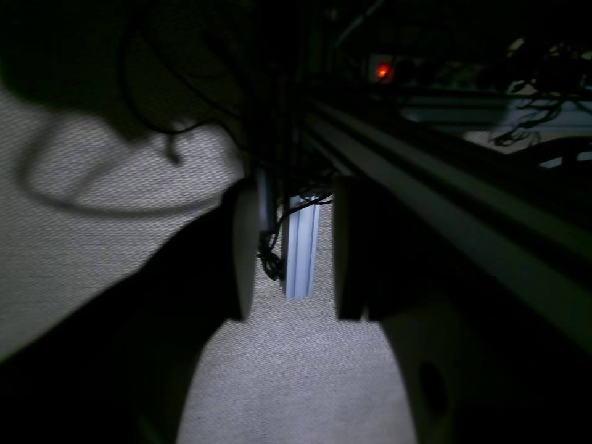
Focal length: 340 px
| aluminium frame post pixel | 300,246 |
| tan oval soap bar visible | N |
